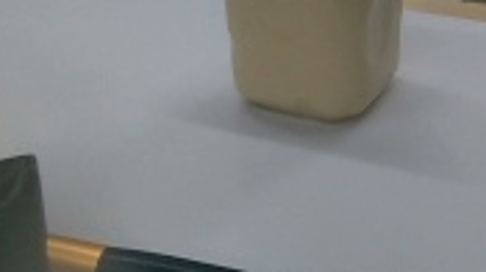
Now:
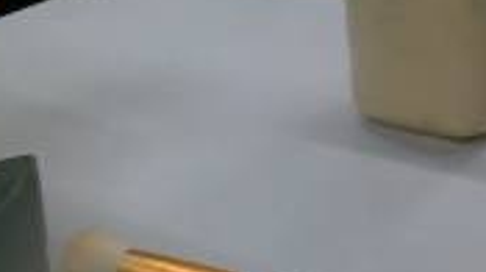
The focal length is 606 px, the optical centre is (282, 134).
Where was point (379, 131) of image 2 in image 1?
[258, 114]
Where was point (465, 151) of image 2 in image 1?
[335, 131]
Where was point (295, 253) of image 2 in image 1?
[167, 227]
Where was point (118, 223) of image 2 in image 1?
out of view
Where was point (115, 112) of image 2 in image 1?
out of view
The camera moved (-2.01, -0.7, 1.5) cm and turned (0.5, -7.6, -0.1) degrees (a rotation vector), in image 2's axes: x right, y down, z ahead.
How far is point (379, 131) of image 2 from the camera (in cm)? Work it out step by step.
Match in image 1: (258, 114)
Lens distortion: small
Corrected for the turn = (258, 114) rotated by (-0.5, 7.6, 0.1) degrees = (339, 119)
Disparity in x = 339 − 379 = -40 px
Pixels from centre = 339 − 282 = 57 px
Depth = (focal length × move right − pixels from centre × move ahead) ÷ disparity = (606 × (-2.01) − 57 × 1.5) ÷ (-40) = (-1218.06 − 85.5) ÷ (-40) = -1303.56 ÷ (-40) = 32.6 cm
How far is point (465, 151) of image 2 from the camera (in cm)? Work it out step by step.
Match in image 1: (335, 131)
Lens distortion: small
Corrected for the turn = (335, 131) rotated by (-0.5, 7.6, 0.1) degrees = (417, 136)
Disparity in x = 417 − 465 = -48 px
Pixels from centre = 417 − 282 = 135 px
Depth = (focal length × move right − pixels from centre × move ahead) ÷ disparity = (606 × (-2.01) − 135 × 1.5) ÷ (-48) = (-1218.06 − 202.5) ÷ (-48) = -1420.56 ÷ (-48) = 29.6 cm
